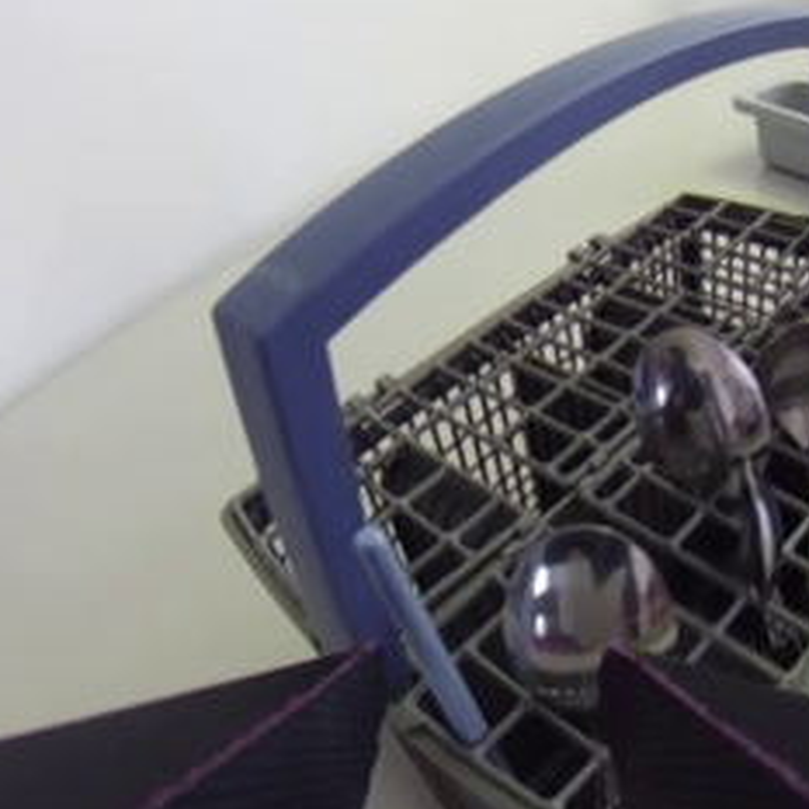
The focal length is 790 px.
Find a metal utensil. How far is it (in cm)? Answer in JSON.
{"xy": [588, 605], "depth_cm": 14.9}
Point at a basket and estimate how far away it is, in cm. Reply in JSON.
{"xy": [480, 456], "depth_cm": 21.8}
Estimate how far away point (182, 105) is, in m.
0.520
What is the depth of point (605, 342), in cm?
24.1
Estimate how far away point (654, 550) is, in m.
0.174
